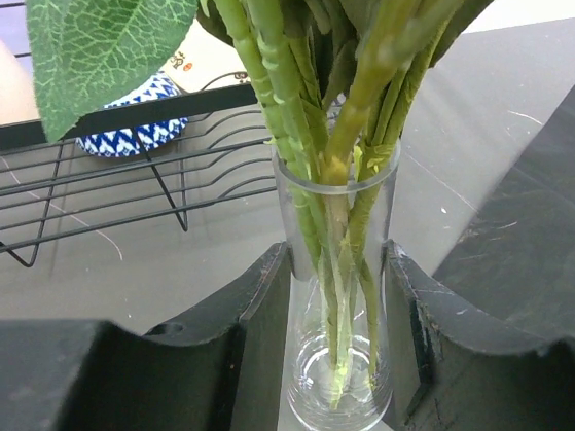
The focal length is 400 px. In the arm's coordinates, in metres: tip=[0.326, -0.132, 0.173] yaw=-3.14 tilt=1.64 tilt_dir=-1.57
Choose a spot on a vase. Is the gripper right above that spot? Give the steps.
Vase: pixel (332, 408)
Spot straight below the gripper: (341, 396)
Error right in the image ~ -0.005 m
Error up in the image ~ -0.014 m
Image right, in the arm's axes = (cos(yaw), sin(yaw)) = (cos(-3.14), sin(-3.14)) = (-1.000, -0.002)
Image up, in the arm's axes = (-sin(yaw), cos(yaw)) = (0.002, -1.000)
Move = error right * image right + error up * image up = -0.005 * (-1.000, -0.002) + (-0.014) * (0.002, -1.000) = (0.005, 0.014) m
Goal = tip + move = (0.326, -0.132) + (0.005, 0.014) = (0.331, -0.118) m
Distance to move = sqrt(0.005**2 + 0.014**2) = 0.015 m
Lined up (within 0.02 m)? 0.015 < 0.02, so yes
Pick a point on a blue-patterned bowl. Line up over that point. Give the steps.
Blue-patterned bowl: pixel (119, 143)
Spot straight below the gripper: (341, 396)
Error right in the image ~ -0.210 m
Error up in the image ~ 0.210 m
Image right, in the arm's axes = (cos(yaw), sin(yaw)) = (cos(-3.14), sin(-3.14)) = (-1.000, -0.002)
Image up, in the arm's axes = (-sin(yaw), cos(yaw)) = (0.002, -1.000)
Move = error right * image right + error up * image up = -0.210 * (-1.000, -0.002) + 0.210 * (0.002, -1.000) = (0.210, -0.210) m
Goal = tip + move = (0.326, -0.132) + (0.210, -0.210) = (0.536, -0.342) m
Distance to move = sqrt(0.210**2 + (-0.210)**2) = 0.297 m
Lined up already (within 0.02 m)? 0.297 >= 0.02, so no
